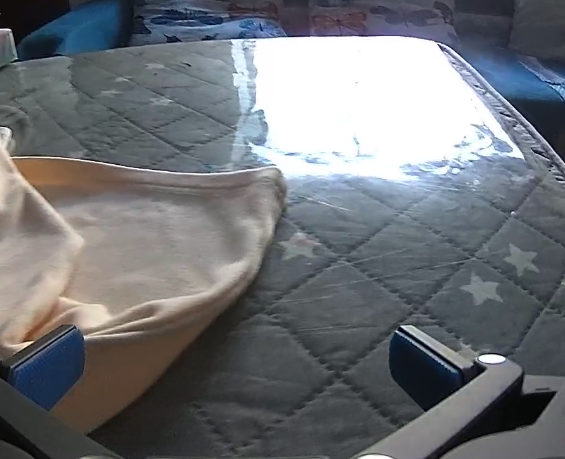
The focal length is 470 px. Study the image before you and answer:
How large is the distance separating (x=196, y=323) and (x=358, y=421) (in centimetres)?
7.8

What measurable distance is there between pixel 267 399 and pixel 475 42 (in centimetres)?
201.5

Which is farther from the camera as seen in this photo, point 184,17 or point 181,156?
point 184,17

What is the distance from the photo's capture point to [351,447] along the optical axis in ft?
0.55

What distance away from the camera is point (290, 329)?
216 millimetres

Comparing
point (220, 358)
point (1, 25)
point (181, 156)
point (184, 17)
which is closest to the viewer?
point (220, 358)

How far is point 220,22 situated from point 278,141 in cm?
153.8

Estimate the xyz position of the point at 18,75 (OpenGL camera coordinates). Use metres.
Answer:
(-0.375, 0.220, -0.569)

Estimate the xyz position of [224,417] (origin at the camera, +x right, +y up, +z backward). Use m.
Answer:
(-0.022, -0.076, -0.178)

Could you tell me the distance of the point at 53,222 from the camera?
0.805ft

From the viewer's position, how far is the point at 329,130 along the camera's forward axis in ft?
1.25

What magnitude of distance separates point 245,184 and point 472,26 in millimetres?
1930

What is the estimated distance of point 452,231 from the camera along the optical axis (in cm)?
27.3

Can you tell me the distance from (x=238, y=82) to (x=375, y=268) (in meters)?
0.31

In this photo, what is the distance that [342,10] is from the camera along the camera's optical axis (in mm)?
1741

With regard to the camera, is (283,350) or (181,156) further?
(181,156)

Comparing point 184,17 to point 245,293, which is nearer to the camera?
point 245,293

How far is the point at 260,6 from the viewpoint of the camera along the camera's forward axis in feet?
5.76

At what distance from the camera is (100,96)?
46.7 centimetres

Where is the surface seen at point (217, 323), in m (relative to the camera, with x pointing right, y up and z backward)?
(-0.031, -0.045, -0.219)

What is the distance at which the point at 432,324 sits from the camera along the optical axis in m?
0.22

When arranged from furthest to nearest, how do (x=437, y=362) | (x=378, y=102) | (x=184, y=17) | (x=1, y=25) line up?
(x=1, y=25), (x=184, y=17), (x=378, y=102), (x=437, y=362)

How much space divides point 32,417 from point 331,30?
184.5cm
